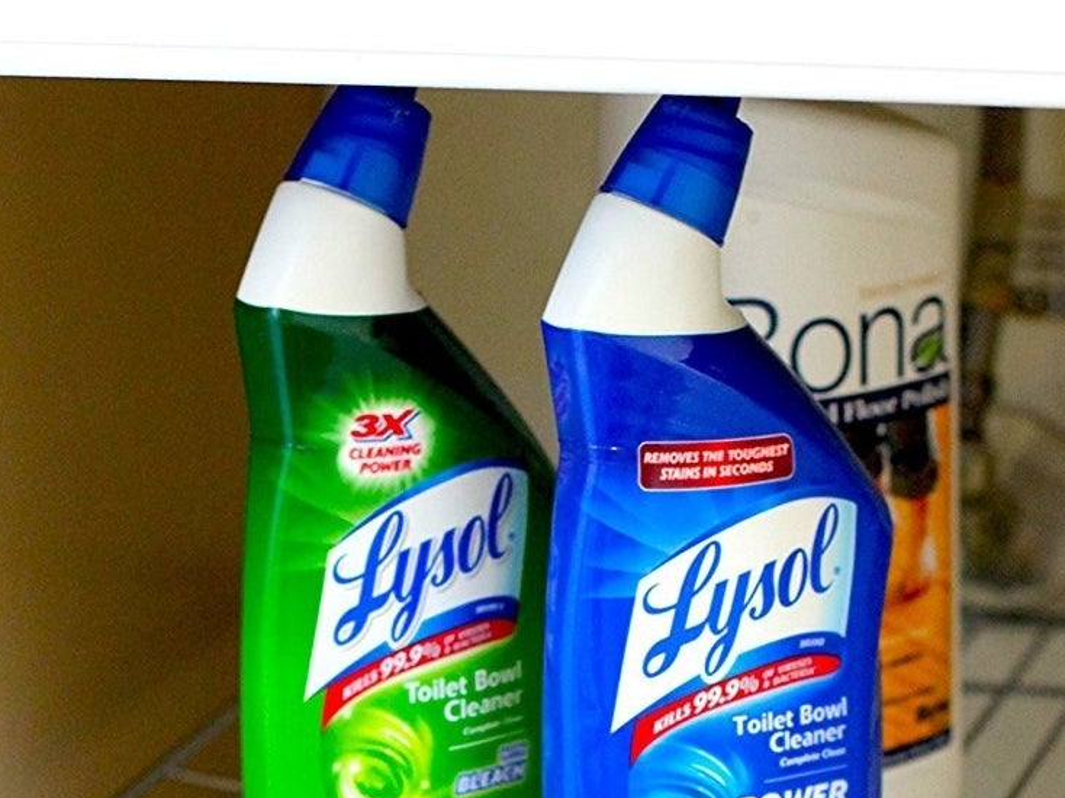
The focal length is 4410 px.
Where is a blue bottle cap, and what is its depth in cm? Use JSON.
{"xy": [687, 161], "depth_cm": 114.6}
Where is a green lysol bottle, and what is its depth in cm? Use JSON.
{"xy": [379, 573], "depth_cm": 122.1}
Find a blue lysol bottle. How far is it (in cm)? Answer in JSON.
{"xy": [700, 607], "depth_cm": 117.3}
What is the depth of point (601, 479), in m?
1.170
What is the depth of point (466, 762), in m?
1.246
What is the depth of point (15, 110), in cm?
131.4
